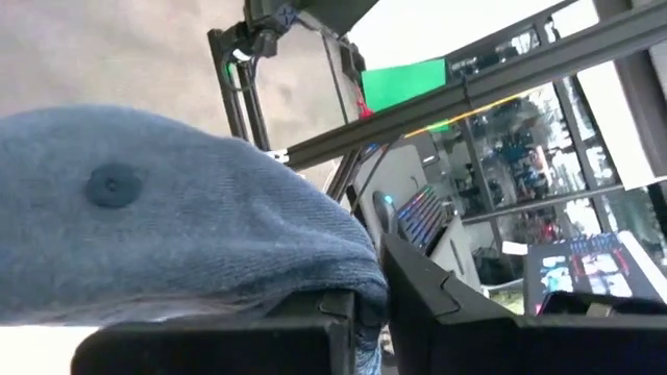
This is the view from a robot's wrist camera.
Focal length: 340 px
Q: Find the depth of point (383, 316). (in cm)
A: 8.5 centimetres
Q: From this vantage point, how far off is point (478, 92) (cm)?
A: 41.1 centimetres
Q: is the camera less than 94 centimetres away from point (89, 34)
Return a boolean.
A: false
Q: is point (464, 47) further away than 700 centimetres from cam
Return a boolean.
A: false
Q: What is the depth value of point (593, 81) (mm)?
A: 3017 millimetres
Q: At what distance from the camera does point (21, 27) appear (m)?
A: 1.148 metres
